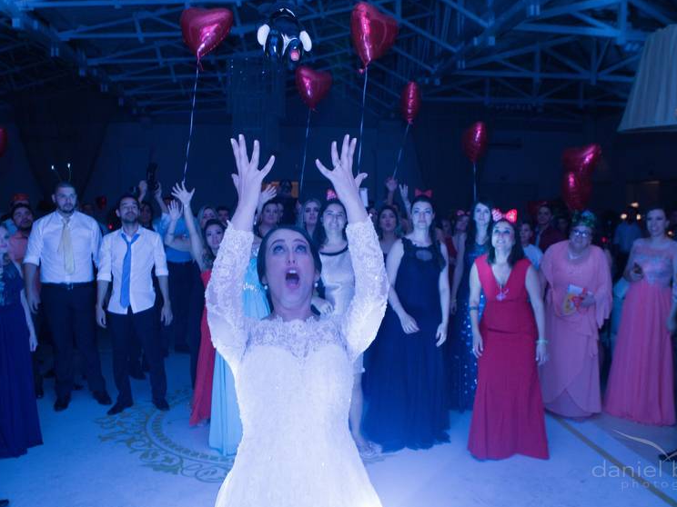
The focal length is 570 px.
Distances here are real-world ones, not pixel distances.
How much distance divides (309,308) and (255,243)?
7.33 feet

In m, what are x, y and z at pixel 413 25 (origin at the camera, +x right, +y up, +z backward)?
(1.19, 3.62, -9.14)

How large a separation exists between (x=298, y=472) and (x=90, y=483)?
94.5 inches

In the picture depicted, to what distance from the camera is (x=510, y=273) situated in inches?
146

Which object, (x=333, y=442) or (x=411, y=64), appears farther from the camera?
(x=411, y=64)

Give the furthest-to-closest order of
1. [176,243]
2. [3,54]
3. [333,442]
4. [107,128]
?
[107,128]
[3,54]
[176,243]
[333,442]

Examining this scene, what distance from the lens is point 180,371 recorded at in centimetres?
565

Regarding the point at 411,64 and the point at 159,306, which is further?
the point at 411,64

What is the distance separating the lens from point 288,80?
1443cm

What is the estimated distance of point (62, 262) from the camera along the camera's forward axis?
4.44m

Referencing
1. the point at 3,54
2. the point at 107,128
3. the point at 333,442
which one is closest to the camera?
the point at 333,442

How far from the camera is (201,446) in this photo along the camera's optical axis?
3848mm

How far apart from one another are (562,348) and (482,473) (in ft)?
4.85

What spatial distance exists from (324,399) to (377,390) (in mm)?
2455

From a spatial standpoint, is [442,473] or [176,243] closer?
[442,473]

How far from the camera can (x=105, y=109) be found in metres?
14.0

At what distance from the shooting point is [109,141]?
1482 cm

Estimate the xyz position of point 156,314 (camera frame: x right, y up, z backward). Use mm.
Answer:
(-1498, -505, -4748)

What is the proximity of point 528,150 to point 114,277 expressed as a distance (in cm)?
1304

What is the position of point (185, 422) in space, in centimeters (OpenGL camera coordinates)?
(-114, -126, -428)

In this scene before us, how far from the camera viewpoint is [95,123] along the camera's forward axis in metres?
13.9

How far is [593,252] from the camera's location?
4463mm

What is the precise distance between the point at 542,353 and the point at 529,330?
17cm
